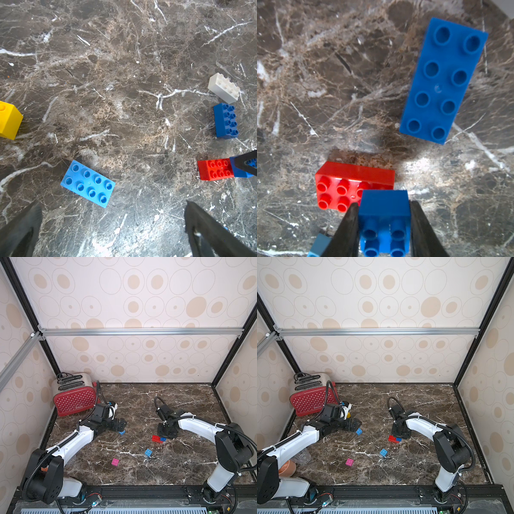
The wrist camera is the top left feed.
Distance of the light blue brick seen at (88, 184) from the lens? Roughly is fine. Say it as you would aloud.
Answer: Eighteen centimetres
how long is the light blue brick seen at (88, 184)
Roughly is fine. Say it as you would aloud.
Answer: Six centimetres
